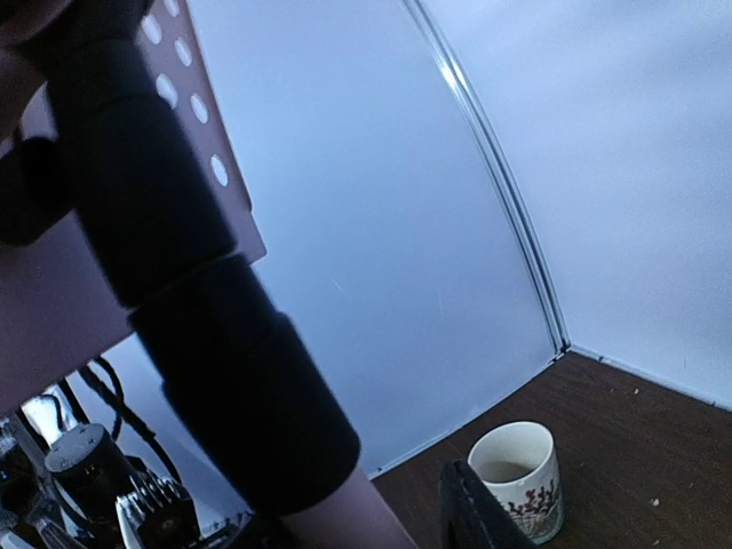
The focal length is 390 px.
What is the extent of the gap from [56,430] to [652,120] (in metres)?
0.756

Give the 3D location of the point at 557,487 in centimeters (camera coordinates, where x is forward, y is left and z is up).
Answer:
(7.4, -4.3, -5.0)

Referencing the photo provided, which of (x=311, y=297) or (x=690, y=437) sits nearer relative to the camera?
(x=690, y=437)

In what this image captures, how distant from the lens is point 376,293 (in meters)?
0.651

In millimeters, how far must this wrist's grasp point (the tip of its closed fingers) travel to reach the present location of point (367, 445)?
638

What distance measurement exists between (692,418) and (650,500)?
14.4cm

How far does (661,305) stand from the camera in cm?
44.4

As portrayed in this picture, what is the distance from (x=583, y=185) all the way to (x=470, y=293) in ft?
0.930

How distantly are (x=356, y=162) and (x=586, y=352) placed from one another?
0.558 meters

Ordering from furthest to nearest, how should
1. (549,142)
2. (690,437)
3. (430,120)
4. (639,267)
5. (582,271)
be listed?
(430,120) > (582,271) > (549,142) > (639,267) > (690,437)

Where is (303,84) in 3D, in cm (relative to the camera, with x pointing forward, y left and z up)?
(58.8, 11.3, 31.2)

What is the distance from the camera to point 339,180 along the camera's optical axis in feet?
2.029

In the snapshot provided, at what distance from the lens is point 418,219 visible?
65.7 cm

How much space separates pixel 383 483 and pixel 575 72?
2.238 ft

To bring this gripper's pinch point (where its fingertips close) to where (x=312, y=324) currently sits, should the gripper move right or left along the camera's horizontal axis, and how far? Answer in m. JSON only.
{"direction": "left", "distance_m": 0.098}

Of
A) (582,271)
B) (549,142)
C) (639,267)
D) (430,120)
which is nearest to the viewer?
(639,267)

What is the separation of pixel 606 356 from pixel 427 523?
43.6 centimetres

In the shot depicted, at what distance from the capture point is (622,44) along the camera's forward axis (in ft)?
1.068

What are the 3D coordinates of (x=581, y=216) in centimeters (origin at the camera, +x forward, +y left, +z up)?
(54.2, -32.8, 8.6)

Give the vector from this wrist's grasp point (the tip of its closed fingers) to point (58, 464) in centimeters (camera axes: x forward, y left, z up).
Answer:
(8.9, 21.5, -7.7)

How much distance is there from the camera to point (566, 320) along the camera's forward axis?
70.2cm

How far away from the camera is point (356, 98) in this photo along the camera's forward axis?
612 millimetres

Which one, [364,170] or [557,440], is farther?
[364,170]

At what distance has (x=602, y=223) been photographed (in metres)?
0.505

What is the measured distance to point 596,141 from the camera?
44.5cm

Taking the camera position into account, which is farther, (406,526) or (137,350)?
(137,350)

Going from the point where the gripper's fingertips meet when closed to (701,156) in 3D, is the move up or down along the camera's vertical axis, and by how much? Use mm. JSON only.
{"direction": "up", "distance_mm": 180}
